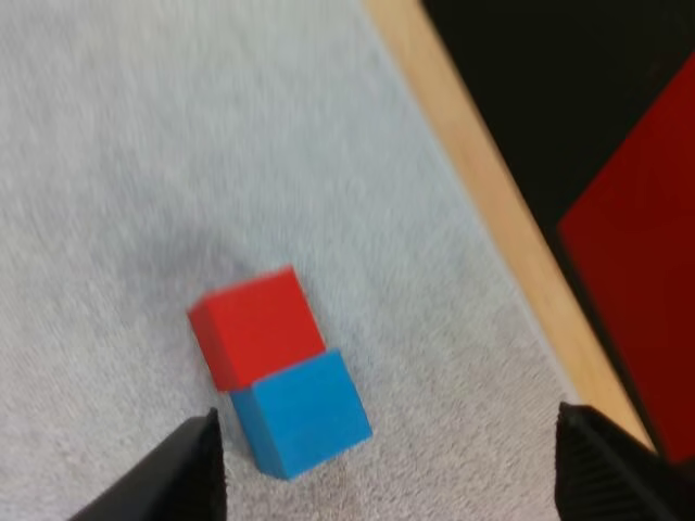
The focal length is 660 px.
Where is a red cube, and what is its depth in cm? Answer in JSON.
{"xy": [254, 328], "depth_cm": 25.8}
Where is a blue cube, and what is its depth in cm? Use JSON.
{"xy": [300, 415], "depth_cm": 25.6}
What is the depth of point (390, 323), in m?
0.33
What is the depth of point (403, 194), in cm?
34.4
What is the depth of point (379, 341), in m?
0.32
